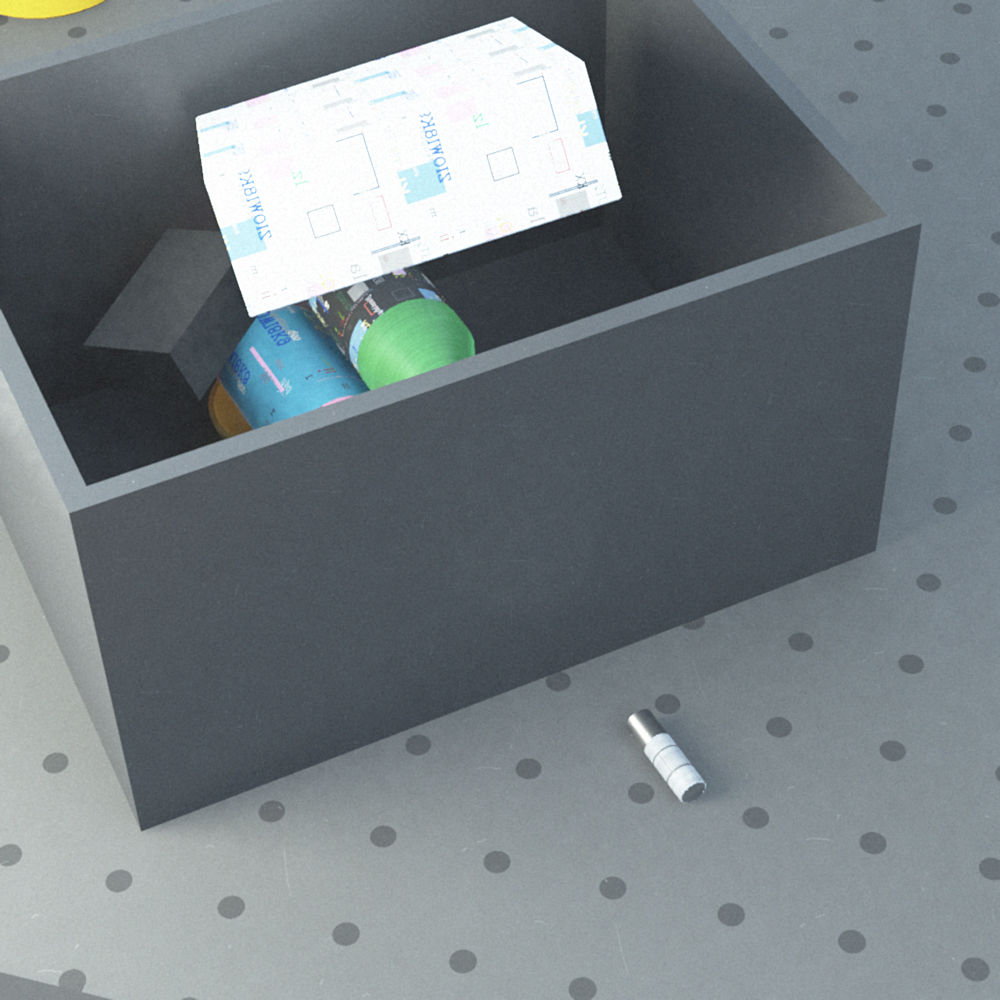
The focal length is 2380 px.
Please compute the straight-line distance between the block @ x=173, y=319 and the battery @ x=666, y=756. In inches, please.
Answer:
12.9
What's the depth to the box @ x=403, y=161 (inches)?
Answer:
40.2
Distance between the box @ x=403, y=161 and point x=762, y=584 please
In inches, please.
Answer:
12.4
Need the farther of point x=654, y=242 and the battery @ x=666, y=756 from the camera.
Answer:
point x=654, y=242
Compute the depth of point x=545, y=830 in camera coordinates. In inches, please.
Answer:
43.8
